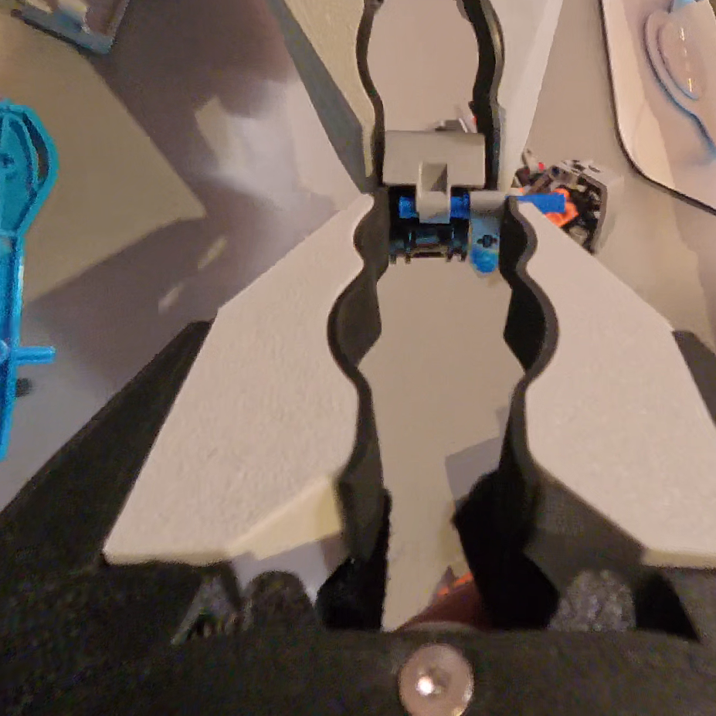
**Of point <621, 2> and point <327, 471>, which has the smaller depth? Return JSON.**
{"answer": "point <327, 471>"}

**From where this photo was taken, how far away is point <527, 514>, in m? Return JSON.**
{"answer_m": 0.074}

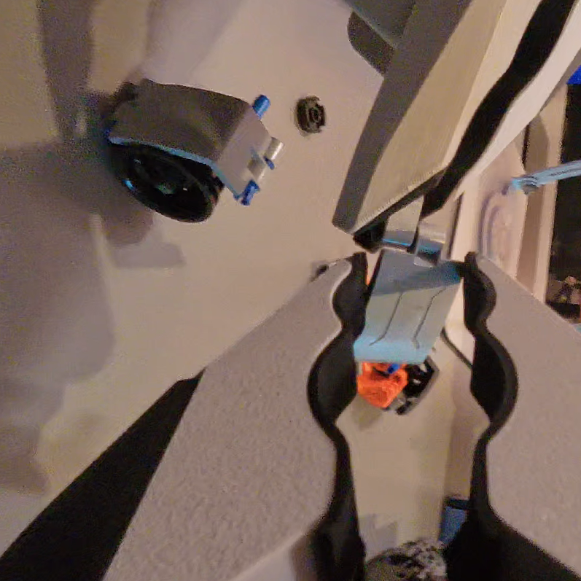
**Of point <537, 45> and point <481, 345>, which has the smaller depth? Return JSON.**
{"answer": "point <481, 345>"}

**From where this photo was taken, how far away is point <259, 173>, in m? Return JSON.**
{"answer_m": 0.191}

